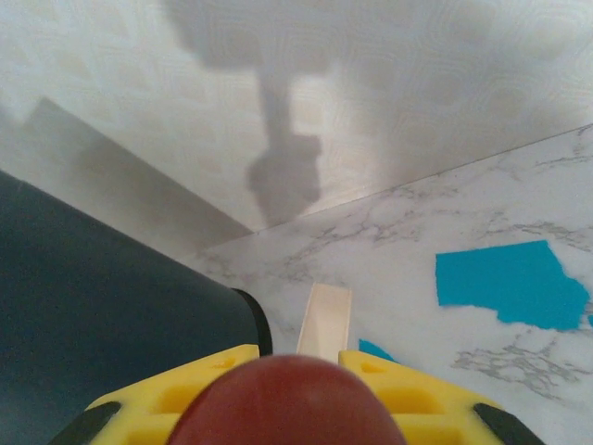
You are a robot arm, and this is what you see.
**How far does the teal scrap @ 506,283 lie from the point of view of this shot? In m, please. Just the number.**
0.245

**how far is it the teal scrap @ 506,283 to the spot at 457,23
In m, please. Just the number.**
0.170

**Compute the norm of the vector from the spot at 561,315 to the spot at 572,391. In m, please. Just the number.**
0.042

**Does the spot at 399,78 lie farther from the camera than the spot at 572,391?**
yep

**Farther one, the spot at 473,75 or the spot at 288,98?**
spot at 288,98

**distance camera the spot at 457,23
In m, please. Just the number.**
0.219

